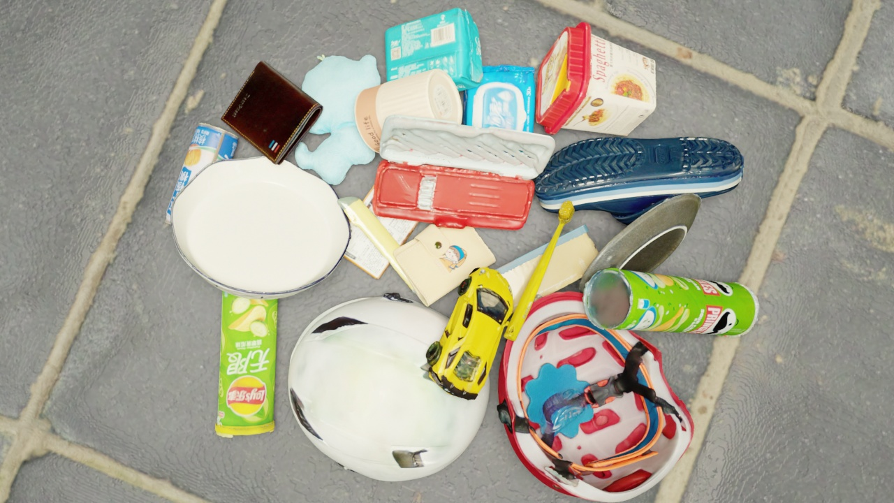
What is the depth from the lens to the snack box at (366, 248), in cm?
83.8
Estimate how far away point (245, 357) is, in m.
0.766
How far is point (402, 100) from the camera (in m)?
0.752
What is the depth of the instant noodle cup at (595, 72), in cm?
80.9
